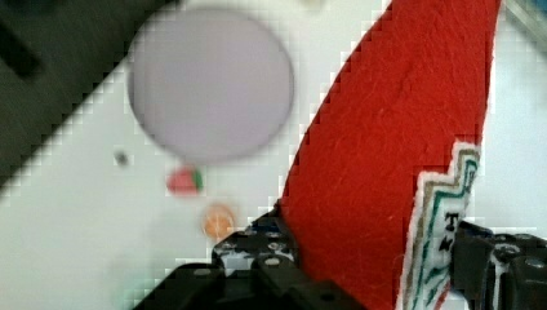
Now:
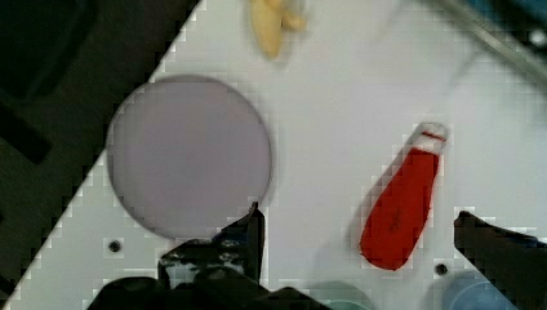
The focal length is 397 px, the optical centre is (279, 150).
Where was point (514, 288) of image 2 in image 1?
on the gripper
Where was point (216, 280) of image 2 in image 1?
on the gripper
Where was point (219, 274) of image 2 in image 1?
on the gripper
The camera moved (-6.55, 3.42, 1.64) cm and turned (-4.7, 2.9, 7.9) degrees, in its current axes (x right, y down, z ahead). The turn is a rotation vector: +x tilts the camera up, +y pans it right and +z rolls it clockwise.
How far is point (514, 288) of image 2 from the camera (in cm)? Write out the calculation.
Match in image 1: it moves with the camera, so can't triangulate
Estimated depth ≈ 12.6 cm
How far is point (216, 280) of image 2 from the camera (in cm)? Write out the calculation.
Match in image 1: it moves with the camera, so can't triangulate
Estimated depth ≈ 9.6 cm
